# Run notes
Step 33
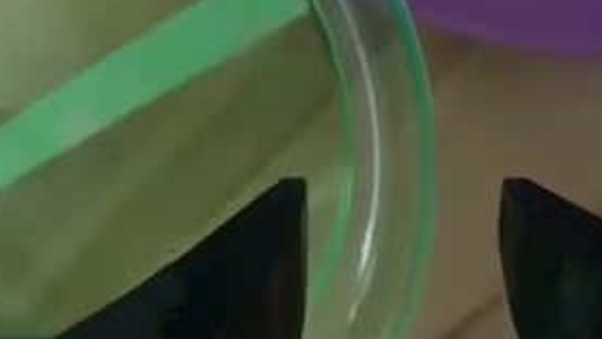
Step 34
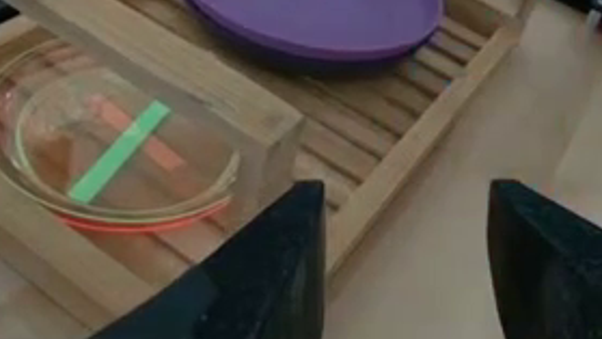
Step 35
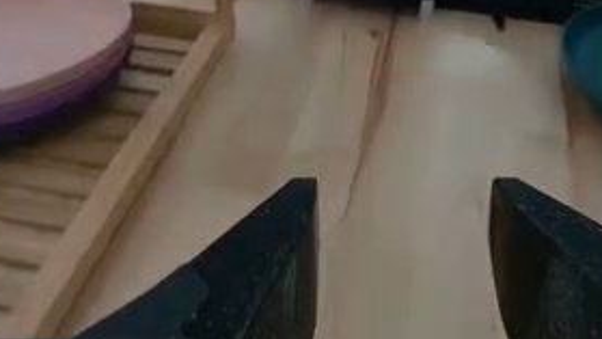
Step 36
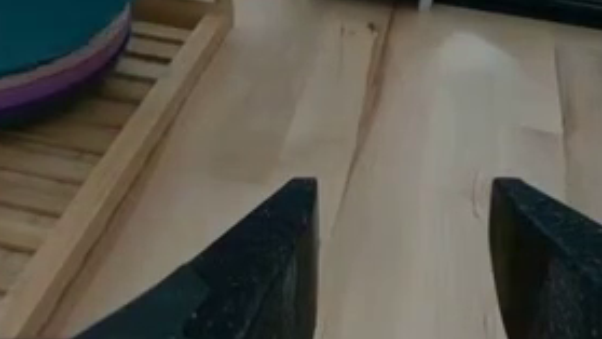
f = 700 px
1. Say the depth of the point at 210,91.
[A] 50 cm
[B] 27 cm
[A] 50 cm
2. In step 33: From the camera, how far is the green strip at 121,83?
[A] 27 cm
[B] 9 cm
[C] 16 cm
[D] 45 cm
[C] 16 cm
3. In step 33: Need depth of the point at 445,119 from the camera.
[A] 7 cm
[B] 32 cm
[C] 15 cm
[C] 15 cm
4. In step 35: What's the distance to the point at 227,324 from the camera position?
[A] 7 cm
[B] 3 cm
[A] 7 cm
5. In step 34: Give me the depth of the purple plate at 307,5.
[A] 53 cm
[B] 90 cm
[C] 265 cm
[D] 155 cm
[A] 53 cm
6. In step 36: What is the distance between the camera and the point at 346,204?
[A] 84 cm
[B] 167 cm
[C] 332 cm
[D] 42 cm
[D] 42 cm
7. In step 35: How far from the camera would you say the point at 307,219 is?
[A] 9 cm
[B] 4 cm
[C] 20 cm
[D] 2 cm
[A] 9 cm
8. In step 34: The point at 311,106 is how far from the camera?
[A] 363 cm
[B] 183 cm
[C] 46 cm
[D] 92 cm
[C] 46 cm
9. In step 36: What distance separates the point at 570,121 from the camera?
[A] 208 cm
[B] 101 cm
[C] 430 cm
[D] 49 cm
[D] 49 cm
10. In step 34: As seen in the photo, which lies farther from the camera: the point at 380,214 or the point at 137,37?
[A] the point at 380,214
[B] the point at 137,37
[A] the point at 380,214
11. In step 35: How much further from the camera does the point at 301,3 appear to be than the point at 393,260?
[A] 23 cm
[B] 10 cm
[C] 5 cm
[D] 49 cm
[A] 23 cm
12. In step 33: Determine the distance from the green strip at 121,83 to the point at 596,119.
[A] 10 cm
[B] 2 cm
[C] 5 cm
[A] 10 cm
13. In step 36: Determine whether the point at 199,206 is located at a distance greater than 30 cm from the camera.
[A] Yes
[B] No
[A] Yes
